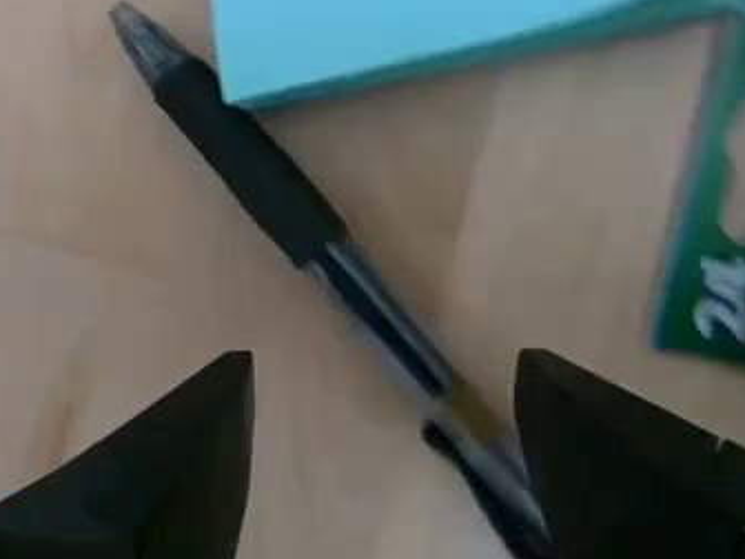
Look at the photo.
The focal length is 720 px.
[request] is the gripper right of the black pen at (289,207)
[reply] Yes
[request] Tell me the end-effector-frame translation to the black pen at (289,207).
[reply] 1.5 cm to the left, then 2.2 cm up, then 1.5 cm forward
